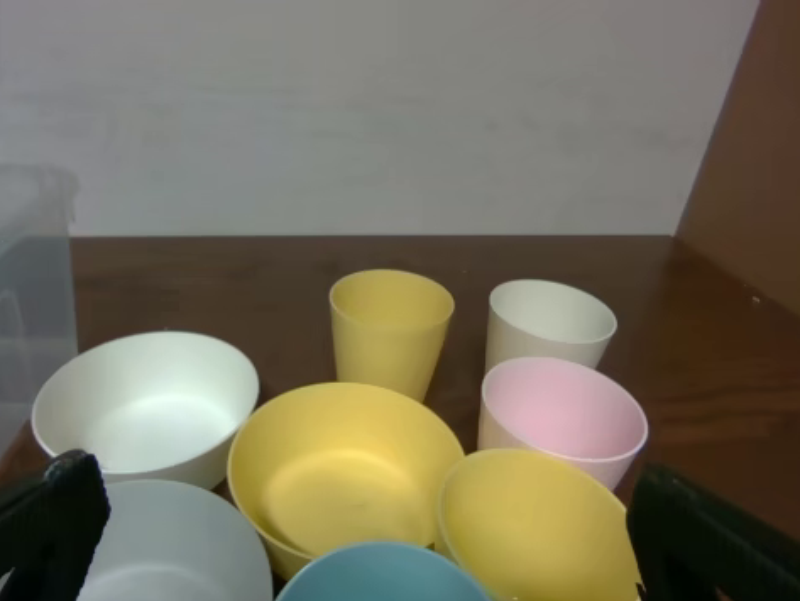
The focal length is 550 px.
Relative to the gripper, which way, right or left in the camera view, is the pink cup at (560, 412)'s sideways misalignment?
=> Right
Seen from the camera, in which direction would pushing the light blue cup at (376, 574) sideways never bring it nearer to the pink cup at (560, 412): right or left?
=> Left
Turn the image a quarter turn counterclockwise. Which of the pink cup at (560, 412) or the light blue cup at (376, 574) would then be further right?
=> The light blue cup
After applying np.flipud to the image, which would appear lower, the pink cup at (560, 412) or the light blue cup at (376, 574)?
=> The pink cup
